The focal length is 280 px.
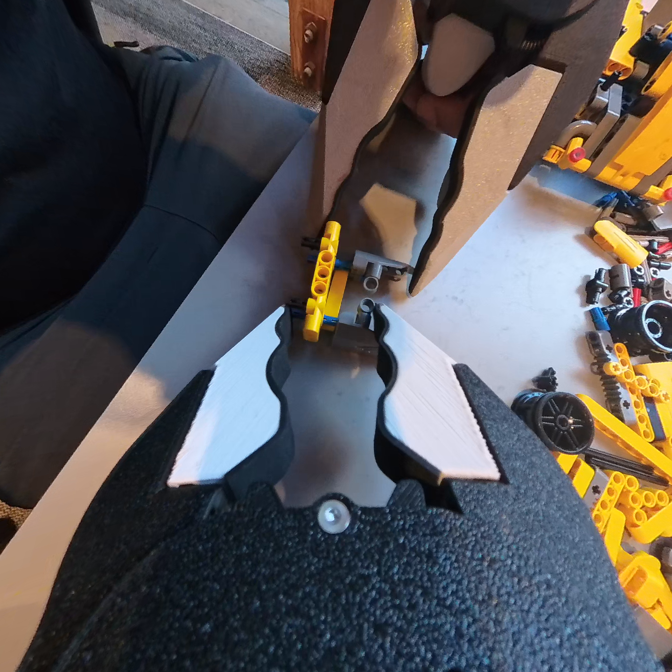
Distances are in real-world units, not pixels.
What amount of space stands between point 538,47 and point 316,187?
100 mm

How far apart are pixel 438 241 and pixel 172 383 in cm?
15.0

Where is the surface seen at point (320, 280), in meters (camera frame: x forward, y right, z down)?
(0.129, -0.007, -0.025)

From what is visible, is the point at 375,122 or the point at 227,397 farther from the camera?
the point at 375,122

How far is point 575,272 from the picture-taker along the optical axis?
185 mm

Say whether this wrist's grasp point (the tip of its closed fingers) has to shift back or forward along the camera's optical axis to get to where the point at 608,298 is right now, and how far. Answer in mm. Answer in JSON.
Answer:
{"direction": "forward", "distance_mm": 30}

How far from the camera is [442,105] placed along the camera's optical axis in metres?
0.14

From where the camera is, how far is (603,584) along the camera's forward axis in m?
0.05

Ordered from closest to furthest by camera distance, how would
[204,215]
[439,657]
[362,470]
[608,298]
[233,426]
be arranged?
[439,657], [233,426], [362,470], [608,298], [204,215]

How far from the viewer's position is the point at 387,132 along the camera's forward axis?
0.19 metres

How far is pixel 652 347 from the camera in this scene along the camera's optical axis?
15.9 centimetres

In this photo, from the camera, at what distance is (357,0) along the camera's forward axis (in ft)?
0.34

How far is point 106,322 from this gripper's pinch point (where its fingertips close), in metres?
0.21

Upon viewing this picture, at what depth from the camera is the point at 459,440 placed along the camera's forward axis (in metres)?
0.07

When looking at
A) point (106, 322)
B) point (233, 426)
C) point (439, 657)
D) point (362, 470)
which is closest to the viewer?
point (439, 657)

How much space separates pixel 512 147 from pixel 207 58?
38.7 centimetres

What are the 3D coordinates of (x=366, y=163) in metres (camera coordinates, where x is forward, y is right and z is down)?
(0.186, 0.020, -0.113)

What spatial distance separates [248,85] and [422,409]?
42.3cm

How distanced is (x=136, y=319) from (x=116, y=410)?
0.14 meters

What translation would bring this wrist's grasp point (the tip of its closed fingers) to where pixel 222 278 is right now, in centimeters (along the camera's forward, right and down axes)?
(0.4, -6.3, -1.8)

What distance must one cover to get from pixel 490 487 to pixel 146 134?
1.289 ft

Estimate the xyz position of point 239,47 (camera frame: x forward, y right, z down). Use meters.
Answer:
(1.064, -0.365, -1.088)

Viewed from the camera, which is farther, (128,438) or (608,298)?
(608,298)

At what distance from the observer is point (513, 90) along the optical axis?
0.361 ft

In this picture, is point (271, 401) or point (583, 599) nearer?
point (583, 599)

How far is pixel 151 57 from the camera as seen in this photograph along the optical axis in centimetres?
30.9

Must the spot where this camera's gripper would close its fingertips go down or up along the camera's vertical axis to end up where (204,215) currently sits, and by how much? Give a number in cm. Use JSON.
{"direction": "up", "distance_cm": 10.9}
